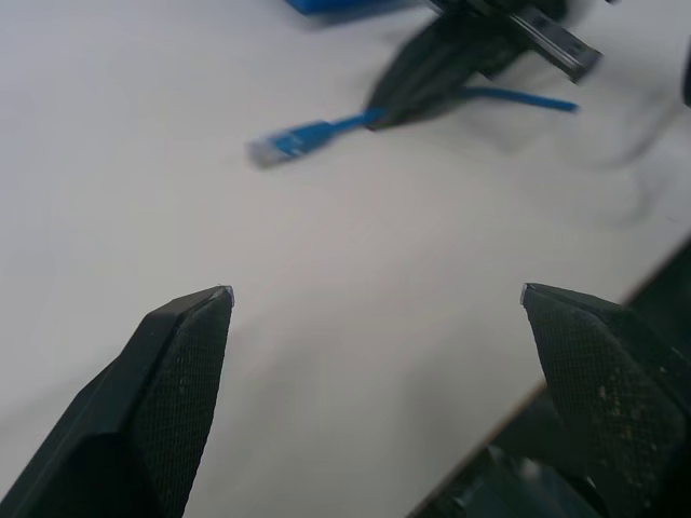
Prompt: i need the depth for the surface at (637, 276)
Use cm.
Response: I'd estimate 19.9 centimetres.

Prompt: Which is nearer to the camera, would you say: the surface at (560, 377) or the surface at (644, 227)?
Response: The surface at (560, 377) is closer.

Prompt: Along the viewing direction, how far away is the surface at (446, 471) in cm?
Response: About 13.5 centimetres.

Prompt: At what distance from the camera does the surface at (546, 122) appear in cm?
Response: Estimated at 25.8 centimetres.

